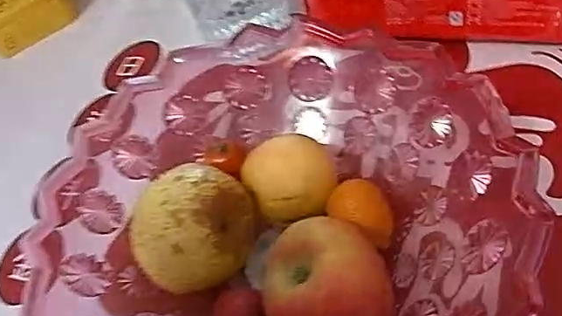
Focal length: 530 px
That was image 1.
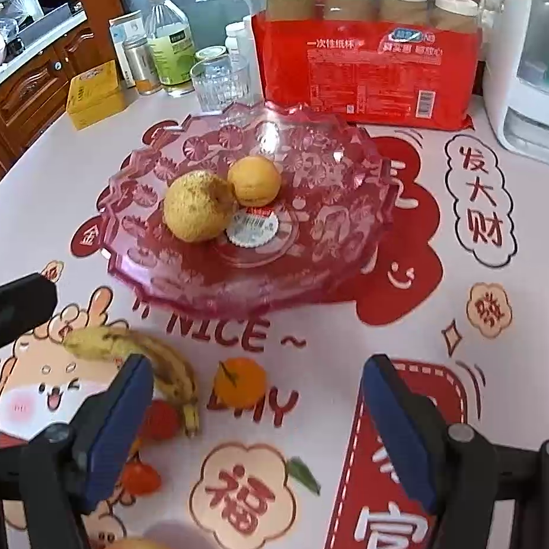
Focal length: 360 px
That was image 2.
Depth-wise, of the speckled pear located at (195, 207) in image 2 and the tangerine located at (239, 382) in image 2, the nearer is the tangerine.
